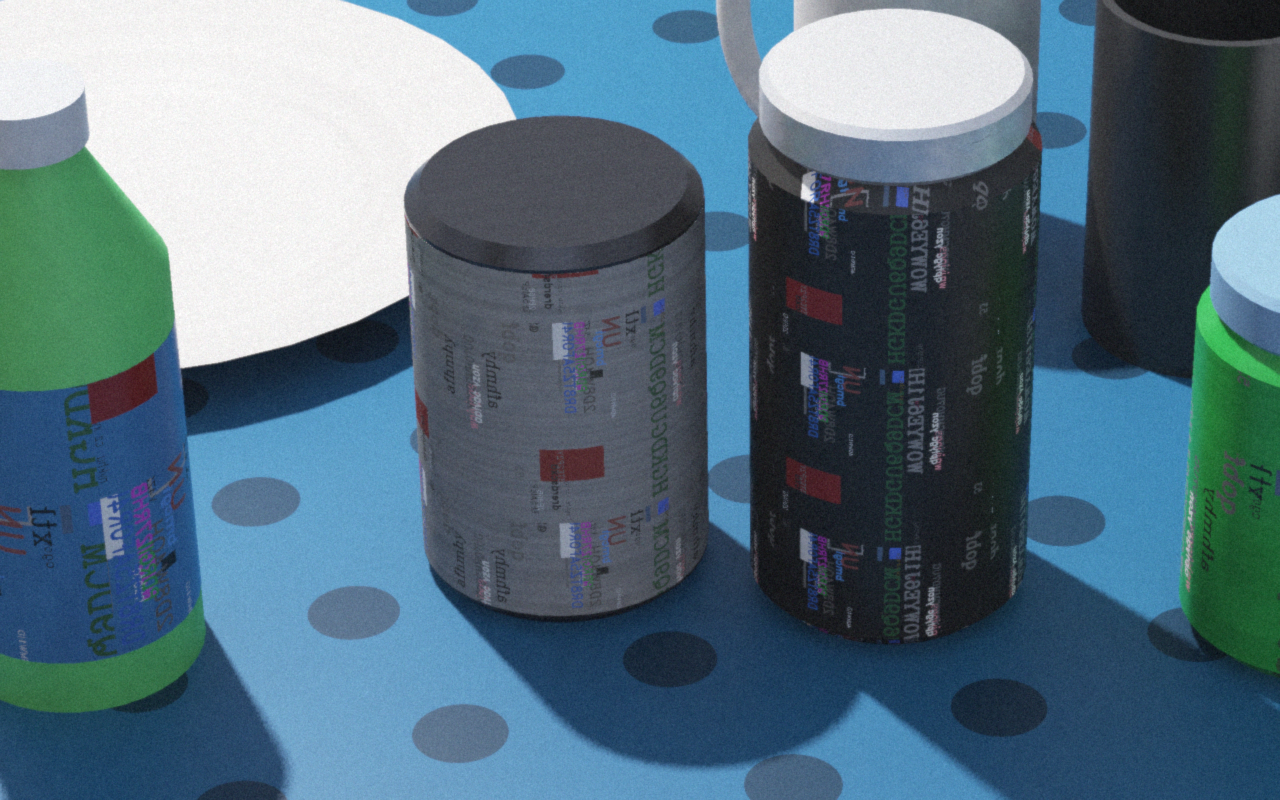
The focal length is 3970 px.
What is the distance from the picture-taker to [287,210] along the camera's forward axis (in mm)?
1177

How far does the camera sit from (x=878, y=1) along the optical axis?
1.085m

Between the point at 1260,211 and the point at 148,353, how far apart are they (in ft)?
0.883

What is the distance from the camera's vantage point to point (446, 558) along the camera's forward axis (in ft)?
3.308

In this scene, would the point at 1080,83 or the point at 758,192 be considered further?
the point at 1080,83

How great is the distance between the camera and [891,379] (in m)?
0.945

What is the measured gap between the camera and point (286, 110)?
1229mm

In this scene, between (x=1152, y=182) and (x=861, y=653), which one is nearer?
(x=861, y=653)

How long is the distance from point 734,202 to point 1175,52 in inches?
7.15

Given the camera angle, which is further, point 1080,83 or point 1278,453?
point 1080,83

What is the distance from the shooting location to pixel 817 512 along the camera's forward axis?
0.973 m

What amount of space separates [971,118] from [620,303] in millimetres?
98

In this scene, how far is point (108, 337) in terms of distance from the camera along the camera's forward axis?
92.6cm

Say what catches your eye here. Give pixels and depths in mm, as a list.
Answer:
- can (560, 365): 959 mm

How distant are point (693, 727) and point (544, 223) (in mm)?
128

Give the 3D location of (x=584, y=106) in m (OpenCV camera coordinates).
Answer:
(-0.017, -0.091, 1.237)

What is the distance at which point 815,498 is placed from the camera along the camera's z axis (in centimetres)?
97.1

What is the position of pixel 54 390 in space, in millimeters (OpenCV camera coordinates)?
(-137, -2, 927)
